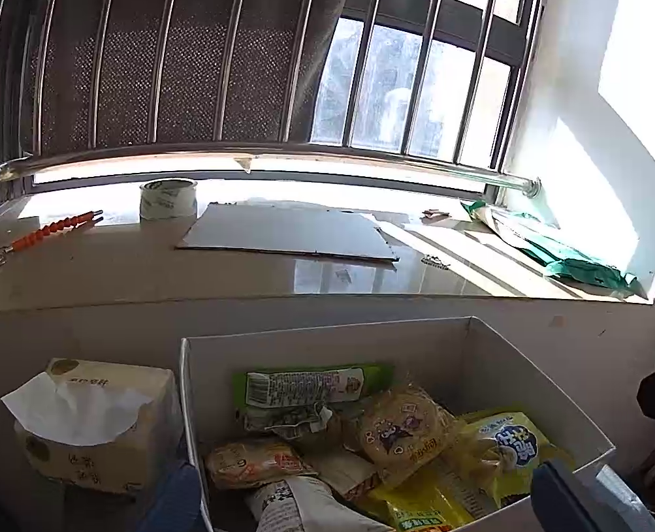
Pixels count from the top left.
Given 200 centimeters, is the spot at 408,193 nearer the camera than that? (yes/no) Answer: yes
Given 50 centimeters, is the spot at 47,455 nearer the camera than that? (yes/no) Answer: yes
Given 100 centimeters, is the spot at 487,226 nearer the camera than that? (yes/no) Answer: yes
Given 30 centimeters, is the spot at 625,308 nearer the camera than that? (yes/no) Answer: no
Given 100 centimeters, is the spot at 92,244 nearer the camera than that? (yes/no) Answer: yes
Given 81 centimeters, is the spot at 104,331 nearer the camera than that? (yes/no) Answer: yes
